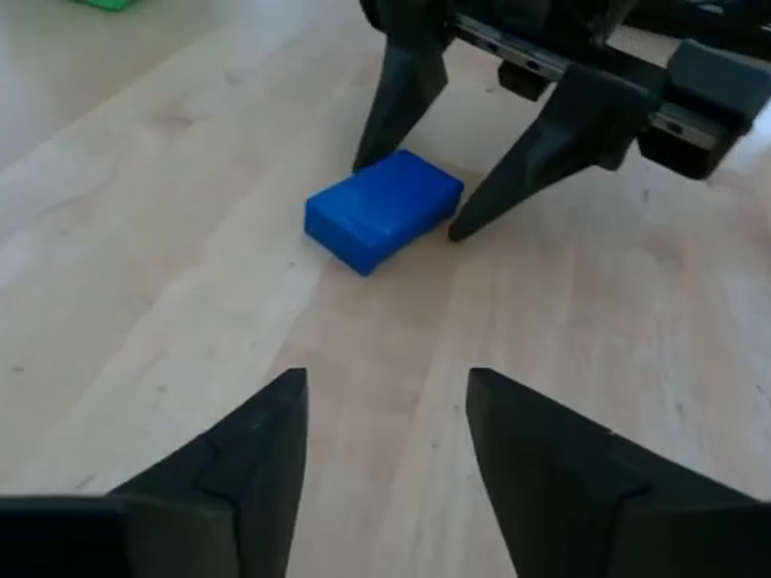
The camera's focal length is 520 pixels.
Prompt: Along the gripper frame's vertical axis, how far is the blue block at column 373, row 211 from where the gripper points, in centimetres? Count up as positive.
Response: 1.7

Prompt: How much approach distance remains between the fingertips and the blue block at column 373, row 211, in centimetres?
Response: 10.1

